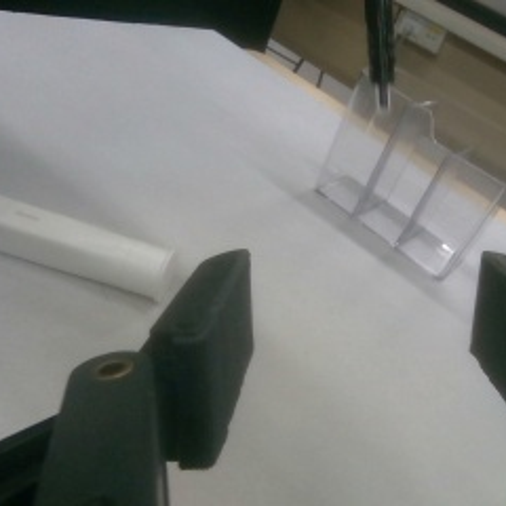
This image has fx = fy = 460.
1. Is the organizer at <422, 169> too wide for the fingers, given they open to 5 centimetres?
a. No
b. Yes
b. Yes
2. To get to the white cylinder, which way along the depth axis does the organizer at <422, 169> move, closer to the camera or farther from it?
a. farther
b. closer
b. closer
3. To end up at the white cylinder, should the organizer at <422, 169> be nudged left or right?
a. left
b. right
a. left
